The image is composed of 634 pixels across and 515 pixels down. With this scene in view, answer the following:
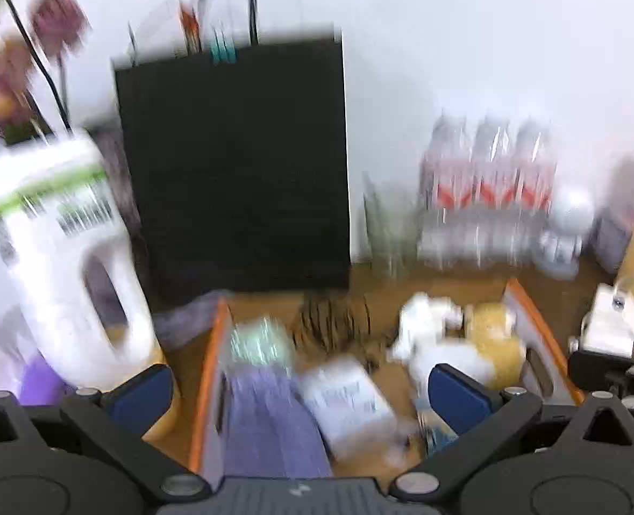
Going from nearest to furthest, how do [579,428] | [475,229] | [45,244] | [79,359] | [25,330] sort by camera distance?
[579,428] < [45,244] < [79,359] < [25,330] < [475,229]

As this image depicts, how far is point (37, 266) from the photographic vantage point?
24.9 centimetres

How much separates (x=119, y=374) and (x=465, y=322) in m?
0.345

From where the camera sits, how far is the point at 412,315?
1.363 ft

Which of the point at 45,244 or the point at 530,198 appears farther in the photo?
the point at 530,198

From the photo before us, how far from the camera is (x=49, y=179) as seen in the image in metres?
0.257

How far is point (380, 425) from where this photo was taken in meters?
0.327

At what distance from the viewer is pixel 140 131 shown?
400 millimetres

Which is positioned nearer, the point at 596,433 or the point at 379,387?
the point at 596,433

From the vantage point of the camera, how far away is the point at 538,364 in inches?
14.00

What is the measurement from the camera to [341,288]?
19.88 inches

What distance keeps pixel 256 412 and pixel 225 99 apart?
0.312 meters

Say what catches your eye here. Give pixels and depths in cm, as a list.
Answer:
- purple cloth [271,424]: 34.2 cm

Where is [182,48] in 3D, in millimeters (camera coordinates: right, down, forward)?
(-140, -222, 367)

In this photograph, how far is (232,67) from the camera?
369 millimetres

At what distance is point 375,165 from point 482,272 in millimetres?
221

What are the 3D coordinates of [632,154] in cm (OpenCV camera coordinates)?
(52.3, -17.3, 49.7)
